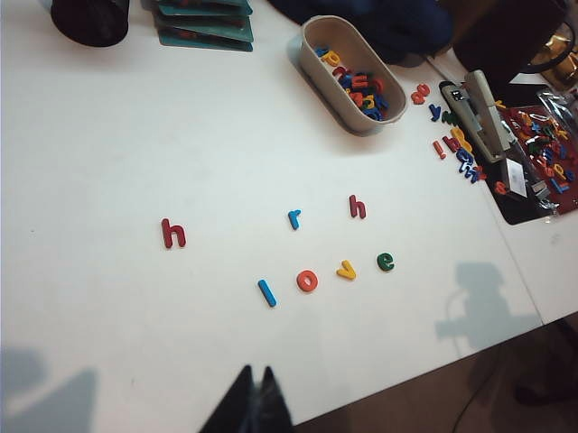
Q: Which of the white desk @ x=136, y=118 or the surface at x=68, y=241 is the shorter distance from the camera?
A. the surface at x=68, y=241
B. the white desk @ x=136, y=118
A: A.
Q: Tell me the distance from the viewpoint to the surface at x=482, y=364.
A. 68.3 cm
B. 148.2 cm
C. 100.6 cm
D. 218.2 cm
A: B.
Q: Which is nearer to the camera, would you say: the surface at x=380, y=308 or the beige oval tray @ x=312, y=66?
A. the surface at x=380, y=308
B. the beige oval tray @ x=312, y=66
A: A.
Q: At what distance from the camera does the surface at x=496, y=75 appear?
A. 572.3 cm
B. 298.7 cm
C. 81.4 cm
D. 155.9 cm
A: C.
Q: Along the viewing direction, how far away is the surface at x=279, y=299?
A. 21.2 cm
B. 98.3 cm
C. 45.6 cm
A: C.
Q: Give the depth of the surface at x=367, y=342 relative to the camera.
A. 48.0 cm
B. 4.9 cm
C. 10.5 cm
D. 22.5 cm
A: A.
